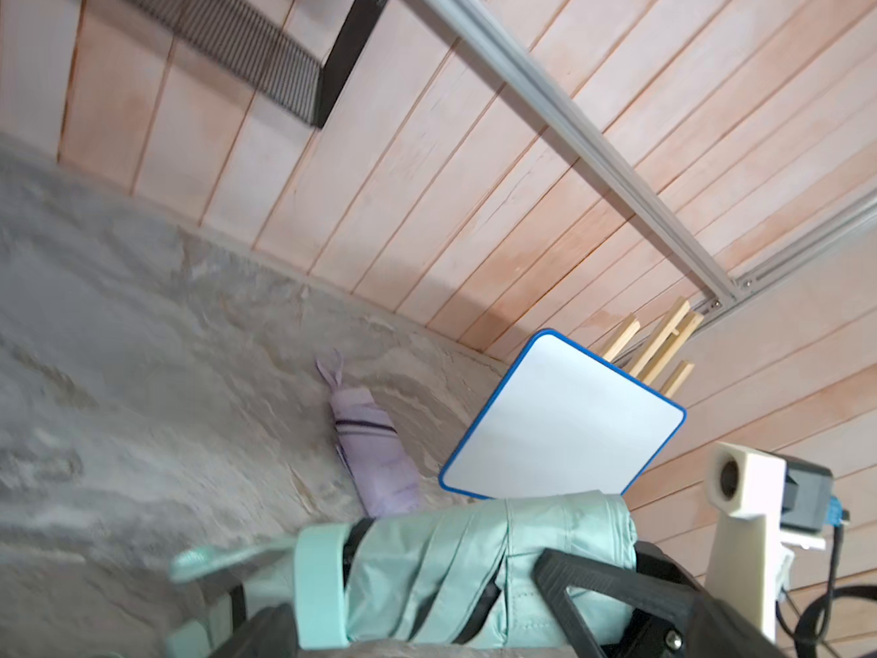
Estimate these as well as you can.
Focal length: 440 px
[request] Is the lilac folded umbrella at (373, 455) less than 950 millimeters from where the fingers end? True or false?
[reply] True.
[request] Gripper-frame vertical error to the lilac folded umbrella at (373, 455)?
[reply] 227 millimeters down.
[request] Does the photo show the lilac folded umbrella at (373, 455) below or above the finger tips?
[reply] Above.
